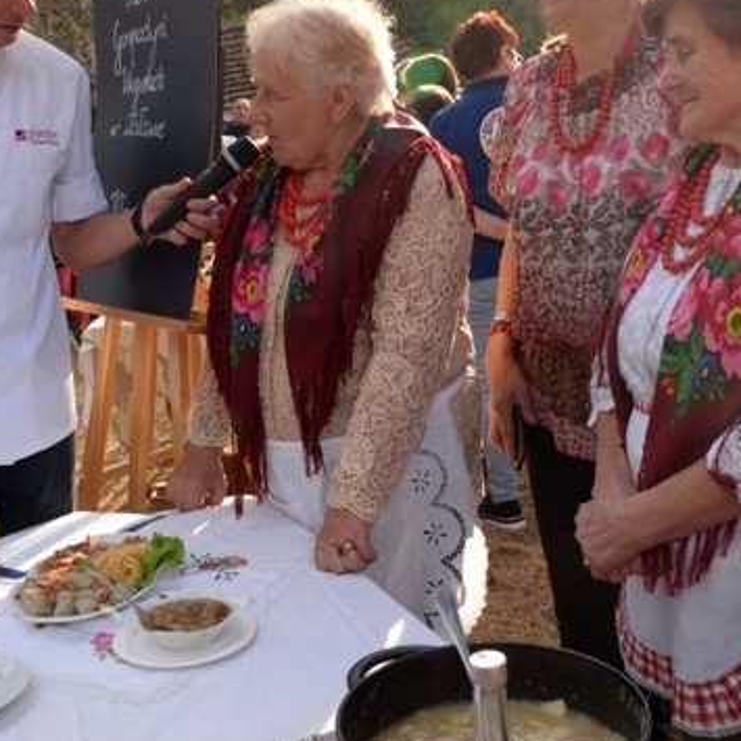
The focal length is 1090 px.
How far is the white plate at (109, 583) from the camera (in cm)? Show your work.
Edges: (16, 609), (183, 540)
Real size parallel to the image plane ~ 27.4 cm
Size in the image = sqrt((183 - 16)**2 + (609 - 540)**2) = 181 px
Depth = focal length * real size / size in the image = 1090 * 27.4 / 181 = 165.0 cm
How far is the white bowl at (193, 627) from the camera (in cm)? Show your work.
Edges: (138, 619), (235, 613)
Real size parallel to the image plane ~ 13.4 cm
Size in the image = sqrt((235 - 138)**2 + (619 - 613)**2) = 97 px
Depth = focal length * real size / size in the image = 1090 * 13.4 / 97 = 150.6 cm
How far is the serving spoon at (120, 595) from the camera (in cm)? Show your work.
Edges: (83, 558), (153, 628)
Real size parallel to the image plane ~ 15.2 cm
Size in the image = sqrt((153 - 83)**2 + (628 - 558)**2) = 99 px
Depth = focal length * real size / size in the image = 1090 * 15.2 / 99 = 167.4 cm
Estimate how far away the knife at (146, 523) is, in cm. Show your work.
Edges: (122, 533), (166, 512)
Real size parallel to the image plane ~ 9.2 cm
Size in the image = sqrt((166 - 122)**2 + (533 - 512)**2) = 49 px
Depth = focal length * real size / size in the image = 1090 * 9.2 / 49 = 204.7 cm
